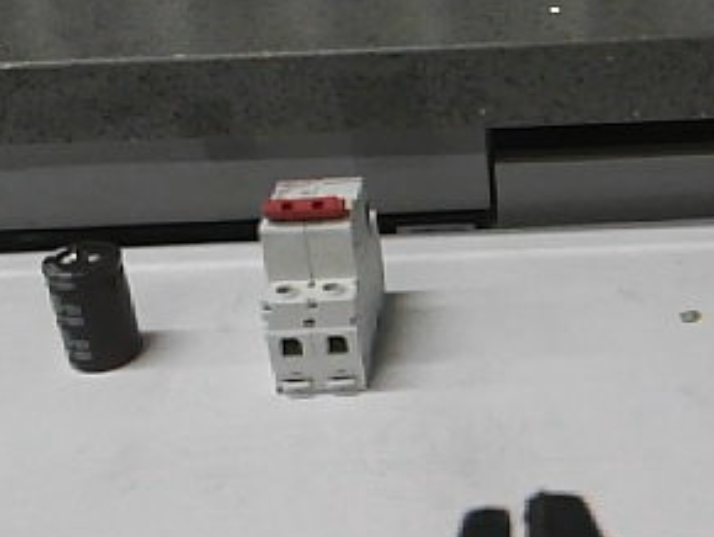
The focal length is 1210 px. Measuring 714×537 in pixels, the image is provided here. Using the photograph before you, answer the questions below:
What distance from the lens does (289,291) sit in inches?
18.33

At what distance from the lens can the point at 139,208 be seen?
60.7 cm

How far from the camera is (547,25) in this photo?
1.791ft

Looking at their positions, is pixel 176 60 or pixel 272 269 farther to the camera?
pixel 176 60

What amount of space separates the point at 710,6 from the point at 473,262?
0.163 meters

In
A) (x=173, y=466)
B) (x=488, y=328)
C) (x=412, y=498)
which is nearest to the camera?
(x=412, y=498)

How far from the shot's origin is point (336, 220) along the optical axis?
0.459 metres

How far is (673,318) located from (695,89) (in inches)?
4.22

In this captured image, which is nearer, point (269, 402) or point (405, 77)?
point (269, 402)

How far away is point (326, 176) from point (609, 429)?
21.3 cm

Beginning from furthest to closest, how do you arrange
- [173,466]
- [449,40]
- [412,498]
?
1. [449,40]
2. [173,466]
3. [412,498]

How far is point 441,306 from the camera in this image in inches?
20.66

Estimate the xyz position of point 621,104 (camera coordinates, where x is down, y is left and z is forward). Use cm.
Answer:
(-7.4, -11.8, 53.3)

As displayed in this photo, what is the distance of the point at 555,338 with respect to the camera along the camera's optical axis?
48.9 centimetres

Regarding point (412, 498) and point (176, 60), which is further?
point (176, 60)

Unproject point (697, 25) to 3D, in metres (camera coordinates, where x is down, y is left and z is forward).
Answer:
(-0.108, -0.151, 0.525)

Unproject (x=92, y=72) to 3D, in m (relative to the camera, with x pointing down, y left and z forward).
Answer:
(-0.087, 0.116, 0.562)

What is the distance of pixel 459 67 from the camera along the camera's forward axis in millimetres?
535

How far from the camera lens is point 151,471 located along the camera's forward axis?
0.445m

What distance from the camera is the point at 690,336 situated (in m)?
0.478

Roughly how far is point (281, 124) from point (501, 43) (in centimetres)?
10.7

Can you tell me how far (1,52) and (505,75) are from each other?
23.1 centimetres

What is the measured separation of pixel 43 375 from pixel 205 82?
146mm
